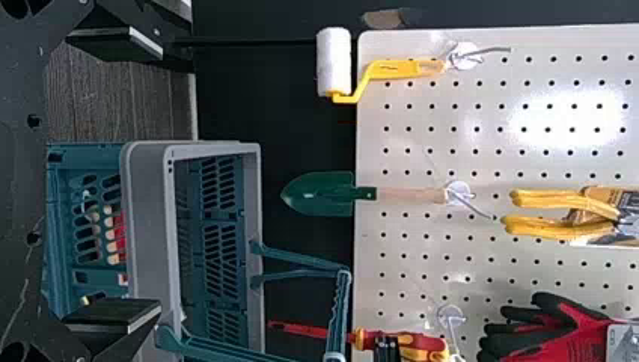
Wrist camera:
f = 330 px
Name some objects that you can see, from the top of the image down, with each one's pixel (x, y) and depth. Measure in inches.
1. yellow paint roller: [333, 44], 15.7 in
2. clear suction hook: [463, 56], 15.9 in
3. white pegboard: [558, 110], 16.0 in
4. clear suction hook: [458, 193], 16.9 in
5. green garden trowel: [314, 193], 16.9 in
6. teal plastic basket: [210, 204], 16.2 in
7. yellow handled pliers: [611, 220], 13.4 in
8. teal plastic basket: [85, 258], 9.2 in
9. clear suction hook: [451, 317], 17.7 in
10. red black glove: [561, 329], 15.2 in

